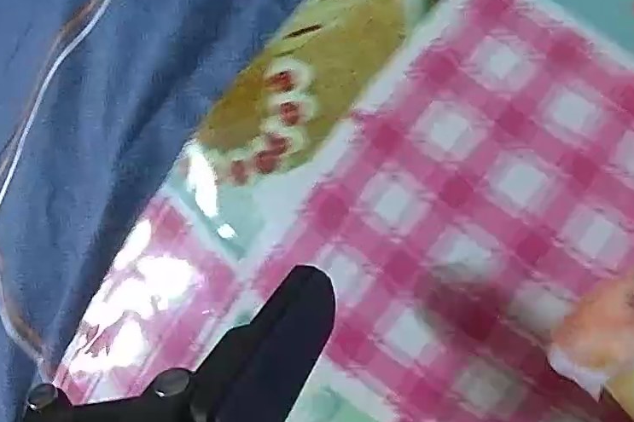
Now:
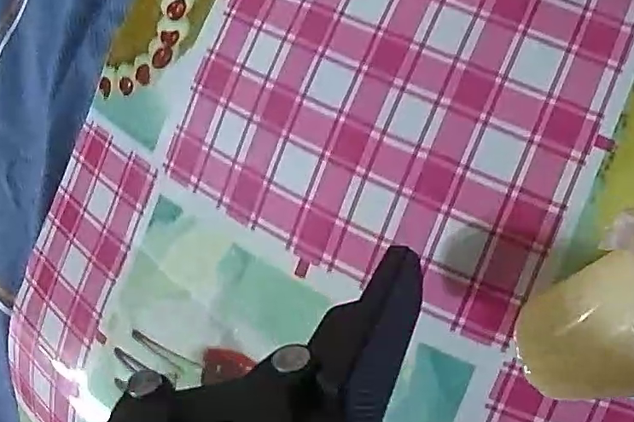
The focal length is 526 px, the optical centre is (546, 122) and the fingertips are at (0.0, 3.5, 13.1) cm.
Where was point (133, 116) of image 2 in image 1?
[220, 213]
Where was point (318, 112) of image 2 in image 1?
[445, 282]
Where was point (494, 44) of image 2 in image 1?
out of view
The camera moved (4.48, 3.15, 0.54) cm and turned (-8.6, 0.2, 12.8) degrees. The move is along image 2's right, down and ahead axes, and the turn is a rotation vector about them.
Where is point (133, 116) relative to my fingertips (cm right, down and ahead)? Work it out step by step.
Match in image 1: (220, 213)
Lens distortion: too large to triangulate
Estimated depth ≈ 13.7 cm
Right of the camera ≈ -14.0 cm
Down from the camera ≈ -0.2 cm
From the fingertips = (right, down, depth) - fingertips = (-14.0, -0.2, 13.7) - (0.0, 3.5, 13.1) = (-14.0, -3.7, 0.6) cm
Between the fingers? no
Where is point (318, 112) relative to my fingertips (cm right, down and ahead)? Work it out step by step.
Match in image 1: (445, 282)
Lens distortion: too large to triangulate
Estimated depth ≈ 13.8 cm
Right of the camera ≈ -6.4 cm
Down from the camera ≈ -0.3 cm
From the fingertips = (right, down, depth) - fingertips = (-6.4, -0.3, 13.8) - (0.0, 3.5, 13.1) = (-6.4, -3.8, 0.7) cm
Between the fingers? no
